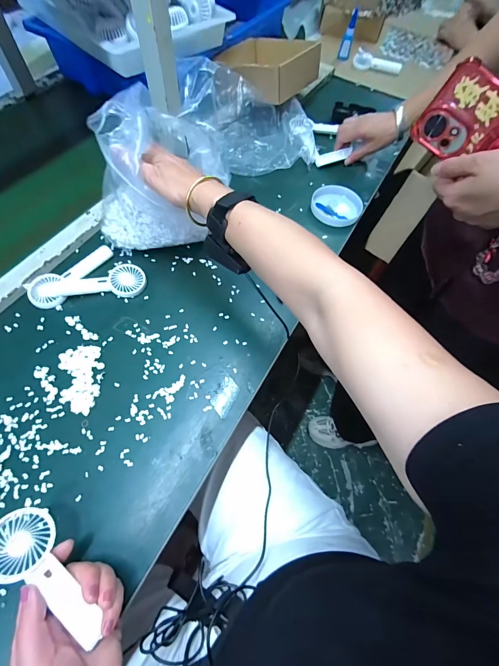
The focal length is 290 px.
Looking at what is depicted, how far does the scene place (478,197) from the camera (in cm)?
30.8

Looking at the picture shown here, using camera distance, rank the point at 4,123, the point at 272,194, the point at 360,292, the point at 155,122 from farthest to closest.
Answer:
the point at 4,123 → the point at 272,194 → the point at 155,122 → the point at 360,292

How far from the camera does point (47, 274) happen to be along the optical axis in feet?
1.563

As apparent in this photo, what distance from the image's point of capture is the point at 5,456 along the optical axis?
367 mm

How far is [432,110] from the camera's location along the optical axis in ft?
1.067

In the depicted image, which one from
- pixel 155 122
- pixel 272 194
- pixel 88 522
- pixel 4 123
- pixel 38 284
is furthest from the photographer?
pixel 4 123

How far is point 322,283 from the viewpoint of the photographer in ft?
0.877

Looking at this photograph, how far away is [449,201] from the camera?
339mm

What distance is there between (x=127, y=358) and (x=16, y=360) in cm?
15.5

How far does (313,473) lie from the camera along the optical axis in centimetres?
107.9

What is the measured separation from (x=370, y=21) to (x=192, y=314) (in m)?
1.199

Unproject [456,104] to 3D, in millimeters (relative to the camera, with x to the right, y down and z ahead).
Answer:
(216, -238, 307)

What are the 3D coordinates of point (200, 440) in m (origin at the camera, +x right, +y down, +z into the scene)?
(-0.064, 0.141, 0.388)

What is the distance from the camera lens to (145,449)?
1.246 feet

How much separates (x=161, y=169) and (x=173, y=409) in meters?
0.315

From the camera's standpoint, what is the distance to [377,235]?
81.0 centimetres

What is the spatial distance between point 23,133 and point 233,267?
794 mm

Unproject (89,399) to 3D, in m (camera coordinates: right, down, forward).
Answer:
(-0.217, 0.090, 0.401)

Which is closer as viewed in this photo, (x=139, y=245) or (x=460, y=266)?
(x=460, y=266)

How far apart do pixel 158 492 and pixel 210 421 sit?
0.335 feet

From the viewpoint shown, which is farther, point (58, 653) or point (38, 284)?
point (38, 284)

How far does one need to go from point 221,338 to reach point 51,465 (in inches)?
10.68

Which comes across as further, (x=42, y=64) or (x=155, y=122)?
(x=42, y=64)
